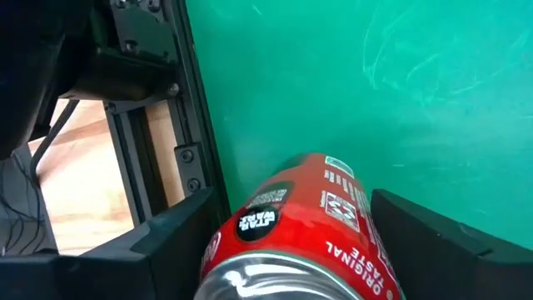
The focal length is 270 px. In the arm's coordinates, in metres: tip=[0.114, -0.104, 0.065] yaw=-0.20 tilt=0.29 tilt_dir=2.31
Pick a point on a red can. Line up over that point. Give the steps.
Red can: pixel (304, 229)
Going straight down, the gripper lands at: (293, 199)
Offset right in the picture ≈ 0.008 m
Offset up in the picture ≈ 0.005 m (measured parallel to the ground, though from here the point appears below the landing spot)
Picture right, in the arm's axes = (cos(yaw), sin(yaw)) = (cos(-0.20), sin(-0.20)) = (0.980, -0.199)
Picture up, in the arm's axes = (-sin(yaw), cos(yaw)) = (0.199, 0.980)
Move = offset right × picture right + offset up × picture up = 0.008 × (0.980, -0.199) + 0.005 × (0.199, 0.980) = (0.009, 0.003) m
Target = tip + move = (0.114, -0.104) + (0.009, 0.003) = (0.123, -0.101) m
Distance to move = √(0.009² + 0.003²) = 0.009 m
Lined up before the move (within 0.02 m)? 0.009 < 0.02, so yes
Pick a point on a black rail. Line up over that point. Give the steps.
Black rail: pixel (196, 142)
Going straight down, the gripper lands at: (293, 199)
Offset right in the picture ≈ -0.073 m
Offset up in the picture ≈ 0.013 m
Picture right, in the arm's axes = (cos(yaw), sin(yaw)) = (cos(-0.20), sin(-0.20)) = (0.980, -0.199)
Picture up, in the arm's axes = (-sin(yaw), cos(yaw)) = (0.199, 0.980)
Move = offset right × picture right + offset up × picture up = -0.073 × (0.980, -0.199) + 0.013 × (0.199, 0.980) = (-0.069, 0.027) m
Target = tip + move = (0.114, -0.104) + (-0.069, 0.027) = (0.045, -0.077) m
Distance to move = √((-0.069)² + 0.027²) = 0.074 m
Lined up before the move (within 0.02 m)? 0.074 ≥ 0.02, so no
